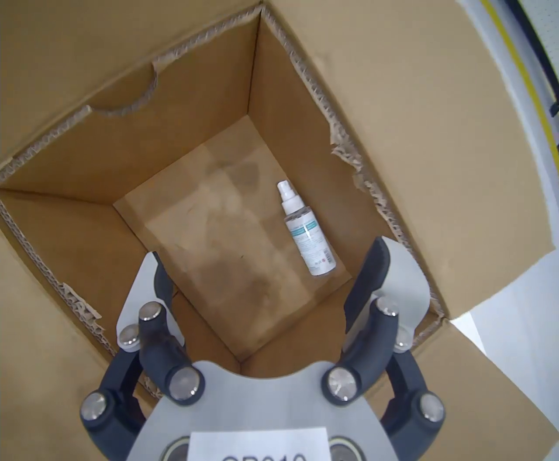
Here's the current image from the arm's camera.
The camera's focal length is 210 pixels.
Looking at the picture, what's the actual width of the white dropper bottle? Answer in a sentence.
The width across the white dropper bottle works out to 37 millimeters.
Let me know the length of the white dropper bottle. Answer in a sentence.
Measured along its longest side, the white dropper bottle is about 135 millimeters.
Roughly how far is the white dropper bottle at pixel (301, 223) from the brown corrugated cardboard box at pixel (111, 186) in the actual scene? Answer in a sentence.
Between the white dropper bottle at pixel (301, 223) and the brown corrugated cardboard box at pixel (111, 186), the distance is 222 millimeters.
